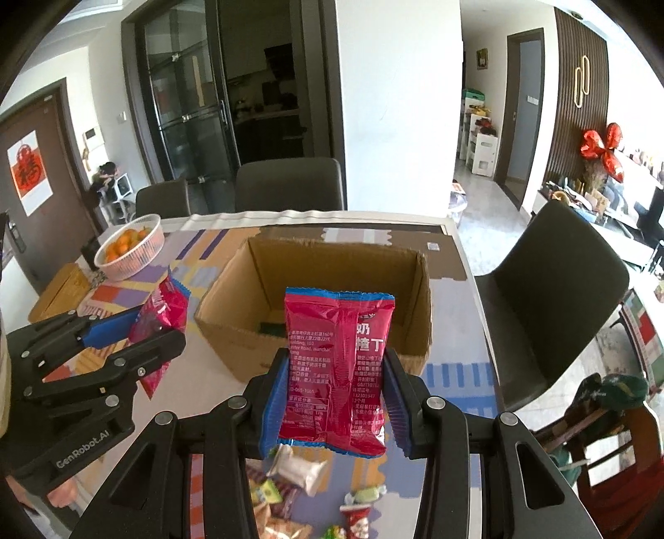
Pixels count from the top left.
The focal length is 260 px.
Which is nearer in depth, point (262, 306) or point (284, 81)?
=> point (262, 306)
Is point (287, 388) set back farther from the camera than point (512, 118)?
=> no
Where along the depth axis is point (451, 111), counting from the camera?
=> roughly 97.5 centimeters
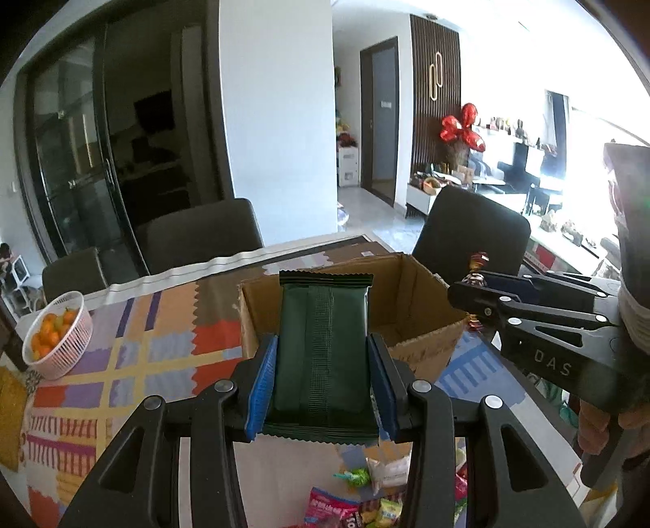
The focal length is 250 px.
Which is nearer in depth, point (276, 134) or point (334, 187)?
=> point (276, 134)
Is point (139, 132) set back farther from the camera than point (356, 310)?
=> yes
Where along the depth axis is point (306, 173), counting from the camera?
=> roughly 134.5 centimeters
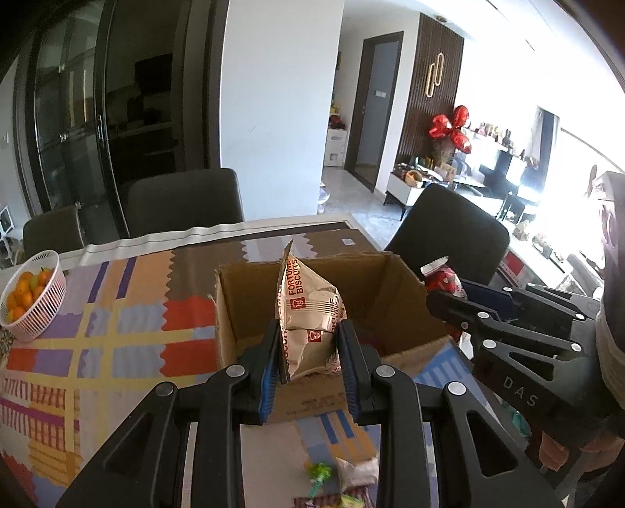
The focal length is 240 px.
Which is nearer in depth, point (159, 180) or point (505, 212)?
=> point (159, 180)
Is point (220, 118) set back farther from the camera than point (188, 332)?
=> yes
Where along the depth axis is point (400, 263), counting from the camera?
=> roughly 30.7 centimeters
